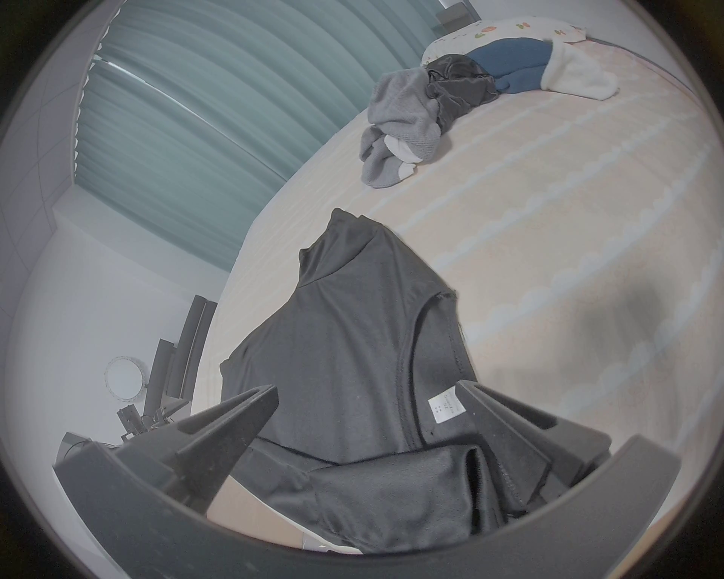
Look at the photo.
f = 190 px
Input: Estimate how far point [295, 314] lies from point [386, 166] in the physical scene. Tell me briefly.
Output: 11.7in or so.
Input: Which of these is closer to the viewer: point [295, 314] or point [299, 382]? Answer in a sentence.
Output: It looks like point [299, 382] is nearer.
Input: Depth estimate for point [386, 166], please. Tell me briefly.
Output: Roughly 12.1in from the viewpoint.
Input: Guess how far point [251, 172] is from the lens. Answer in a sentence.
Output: I'd estimate 53.2in.
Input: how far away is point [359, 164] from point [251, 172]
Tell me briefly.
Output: Straight line: 57.2in.
